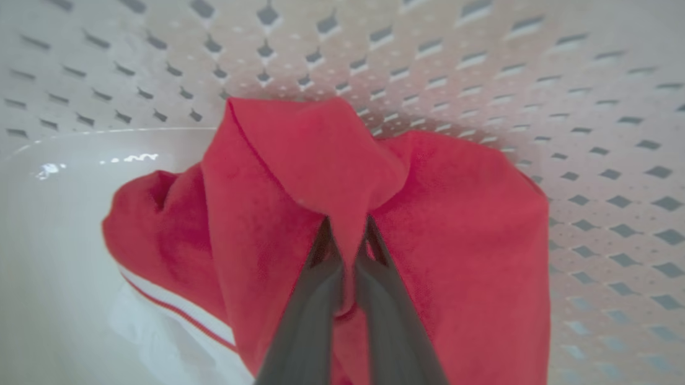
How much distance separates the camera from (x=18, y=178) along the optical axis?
103 millimetres

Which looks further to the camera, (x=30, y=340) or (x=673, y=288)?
(x=30, y=340)

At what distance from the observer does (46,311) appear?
0.114m

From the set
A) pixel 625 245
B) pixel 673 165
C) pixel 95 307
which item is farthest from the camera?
pixel 95 307

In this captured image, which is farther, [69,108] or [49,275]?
[49,275]

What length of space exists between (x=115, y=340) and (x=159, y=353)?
1.8 cm

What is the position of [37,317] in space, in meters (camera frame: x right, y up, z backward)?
(-0.114, -0.047, -0.113)

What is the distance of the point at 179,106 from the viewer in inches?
3.93

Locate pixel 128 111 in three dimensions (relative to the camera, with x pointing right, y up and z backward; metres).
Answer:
(-0.069, 0.026, -0.098)

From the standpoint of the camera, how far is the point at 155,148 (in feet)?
0.369

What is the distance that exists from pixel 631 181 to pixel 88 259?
0.618 feet

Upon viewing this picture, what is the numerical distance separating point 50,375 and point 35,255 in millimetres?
49

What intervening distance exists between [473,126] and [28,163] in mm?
152

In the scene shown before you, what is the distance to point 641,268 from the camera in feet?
0.317

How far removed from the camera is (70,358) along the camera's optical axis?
0.119 meters

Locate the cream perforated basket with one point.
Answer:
[609,118]

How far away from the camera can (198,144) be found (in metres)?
0.115

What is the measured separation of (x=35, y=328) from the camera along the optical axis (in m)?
0.114
